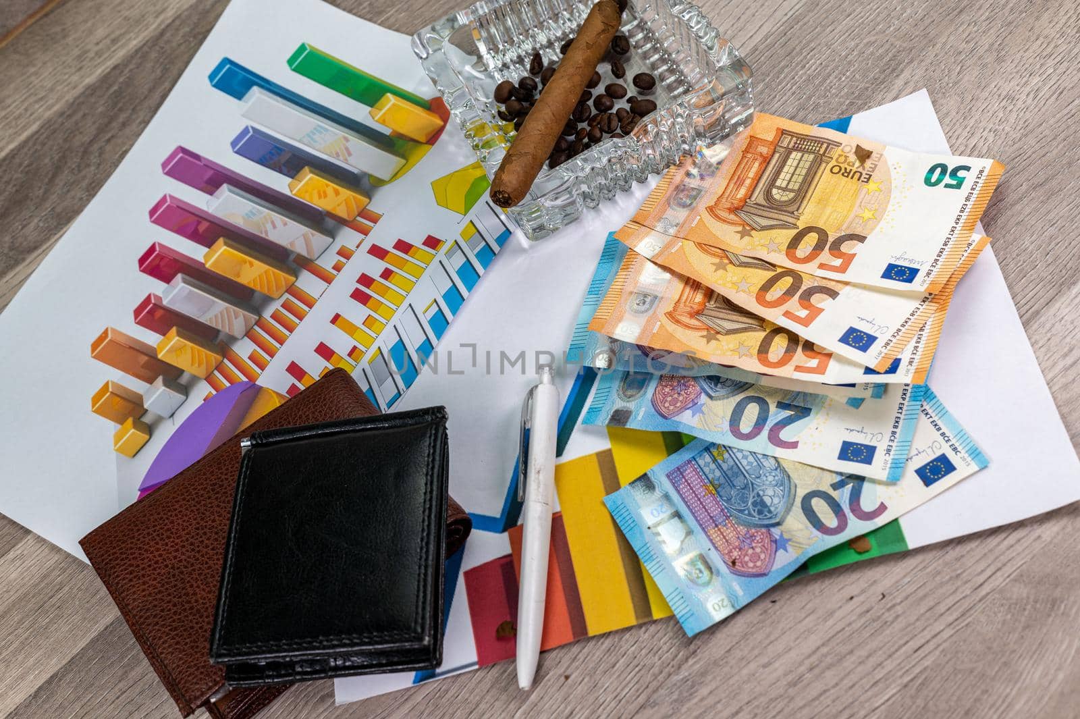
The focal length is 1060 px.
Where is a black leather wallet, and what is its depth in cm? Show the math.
Location: (335, 551)
Opposite edges: (275, 681), (399, 414)
Size in pixels = √((399 - 275)² + (681 - 414)²) = 294 px
True size ≈ 10.8 cm
Depth = focal length · true size / size in pixels = 1060 · 10.8 / 294 = 38.9 cm
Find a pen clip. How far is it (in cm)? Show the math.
Location: (524, 443)
Opposite edges: (520, 501), (530, 387)
Size in pixels = √((530 - 520)² + (501 - 387)²) = 114 px
True size ≈ 4.9 cm
Depth = focal length · true size / size in pixels = 1060 · 4.9 / 114 = 45.6 cm
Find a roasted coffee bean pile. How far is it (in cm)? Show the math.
Location: (588, 106)
Opposite edges: (499, 108), (655, 91)
Size in pixels = √((655 - 499)² + (108 - 91)²) = 157 px
True size ≈ 7.2 cm
Depth = focal length · true size / size in pixels = 1060 · 7.2 / 157 = 48.6 cm
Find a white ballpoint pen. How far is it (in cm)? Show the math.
Location: (537, 517)
Opposite edges: (527, 686), (543, 368)
Size in pixels = √((543 - 527)² + (686 - 368)²) = 318 px
True size ≈ 13.0 cm
Depth = focal length · true size / size in pixels = 1060 · 13.0 / 318 = 43.3 cm
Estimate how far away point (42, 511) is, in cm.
48.4
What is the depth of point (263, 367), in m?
0.50
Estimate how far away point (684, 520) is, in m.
0.44
